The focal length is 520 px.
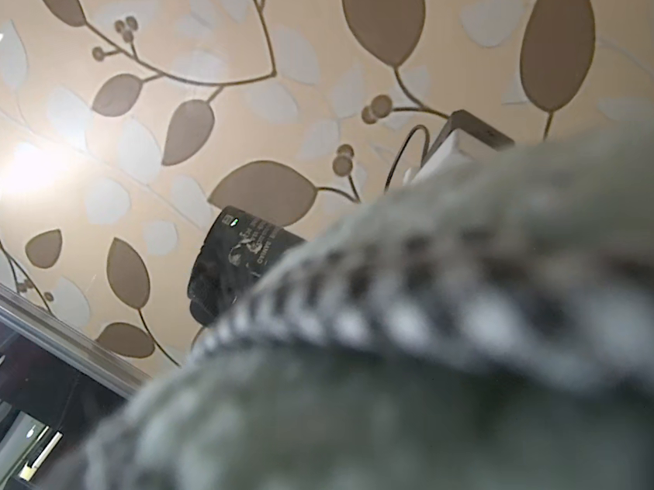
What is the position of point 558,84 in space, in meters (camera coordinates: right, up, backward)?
(0.275, 0.180, -0.605)

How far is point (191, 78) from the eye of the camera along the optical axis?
681 mm

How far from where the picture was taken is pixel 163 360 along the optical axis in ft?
2.976

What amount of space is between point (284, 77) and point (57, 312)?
0.561 m

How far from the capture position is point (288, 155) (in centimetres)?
70.5

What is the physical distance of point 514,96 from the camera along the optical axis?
0.620 meters

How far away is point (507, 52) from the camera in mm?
600

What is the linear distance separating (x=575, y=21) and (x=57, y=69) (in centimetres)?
66.8

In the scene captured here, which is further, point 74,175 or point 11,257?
point 11,257

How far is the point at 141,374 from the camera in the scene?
927mm

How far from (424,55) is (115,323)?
2.103 ft

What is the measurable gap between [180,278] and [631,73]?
67.1 cm

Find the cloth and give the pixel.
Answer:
[589,431]

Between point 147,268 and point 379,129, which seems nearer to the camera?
point 379,129

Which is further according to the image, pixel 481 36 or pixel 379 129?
pixel 379 129

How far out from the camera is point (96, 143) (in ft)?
2.452

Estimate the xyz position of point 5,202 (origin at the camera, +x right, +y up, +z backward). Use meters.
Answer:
(-0.504, 0.064, -0.821)

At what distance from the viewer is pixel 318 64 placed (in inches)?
25.38
